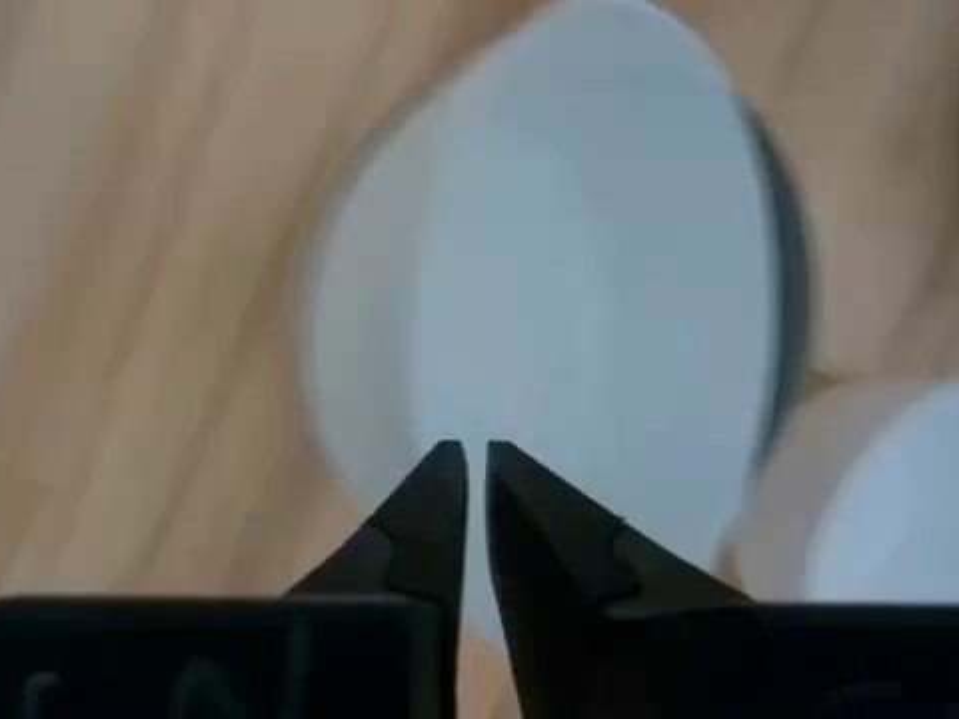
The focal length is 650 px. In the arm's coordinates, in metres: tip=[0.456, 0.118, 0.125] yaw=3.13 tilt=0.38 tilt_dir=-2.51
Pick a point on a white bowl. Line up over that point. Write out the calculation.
White bowl: at (904, 510)
Where the gripper would land: (342, 375)
Gap right in the image ~ 0.305 m
Gap up in the image ~ -0.088 m
Image right, in the arm's axes = (cos(yaw), sin(yaw)) = (cos(3.13), sin(3.13)) = (-1.000, 0.012)
Image up, in the arm's axes = (-sin(yaw), cos(yaw)) = (-0.012, -1.000)
Move = gap right * image right + gap up * image up = 0.305 * (-1.000, 0.012) + (-0.088) * (-0.012, -1.000) = (-0.304, 0.092) m
Target = tip + move = (0.456, 0.118) + (-0.304, 0.092) = (0.152, 0.210) m
Length of the move = sqrt((-0.304)**2 + 0.092**2) = 0.318 m
Lined up before the move (within 0.02 m)? 0.318 >= 0.02, so no
